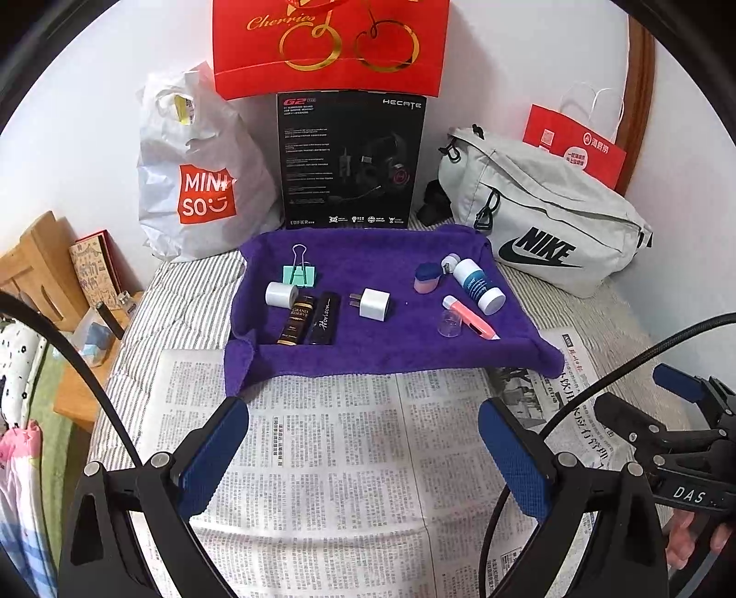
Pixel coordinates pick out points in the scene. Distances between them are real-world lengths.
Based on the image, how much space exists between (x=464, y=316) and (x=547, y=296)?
0.185m

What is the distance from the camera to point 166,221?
0.322 metres

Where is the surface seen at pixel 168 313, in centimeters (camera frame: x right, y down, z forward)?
(-26.7, -1.1, 32.2)

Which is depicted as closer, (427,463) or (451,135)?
(427,463)

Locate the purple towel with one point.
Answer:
(368,340)

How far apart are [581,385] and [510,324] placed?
12.8cm

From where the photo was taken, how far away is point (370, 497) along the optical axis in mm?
200

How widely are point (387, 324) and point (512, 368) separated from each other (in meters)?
0.156

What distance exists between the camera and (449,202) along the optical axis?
481 millimetres

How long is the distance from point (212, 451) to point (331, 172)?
0.404 metres

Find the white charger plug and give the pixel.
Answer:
[374,303]

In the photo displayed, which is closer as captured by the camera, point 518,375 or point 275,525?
point 275,525

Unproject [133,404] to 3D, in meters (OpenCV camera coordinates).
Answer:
(-0.259, 0.094, 0.229)

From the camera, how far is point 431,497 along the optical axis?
200 mm

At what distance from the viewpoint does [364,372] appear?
0.912 ft

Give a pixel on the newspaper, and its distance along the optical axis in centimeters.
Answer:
[322,460], 22.1 centimeters

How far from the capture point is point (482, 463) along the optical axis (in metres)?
0.220

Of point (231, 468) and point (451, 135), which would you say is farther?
point (451, 135)

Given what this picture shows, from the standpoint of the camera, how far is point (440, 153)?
1.479ft

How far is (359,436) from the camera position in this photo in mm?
239
